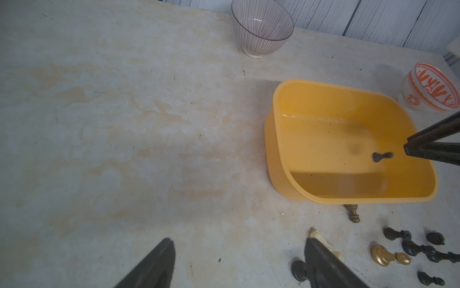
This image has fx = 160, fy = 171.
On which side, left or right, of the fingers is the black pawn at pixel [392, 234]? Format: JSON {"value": "right"}
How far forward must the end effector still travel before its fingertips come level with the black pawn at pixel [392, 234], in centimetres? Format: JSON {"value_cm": 9.9}
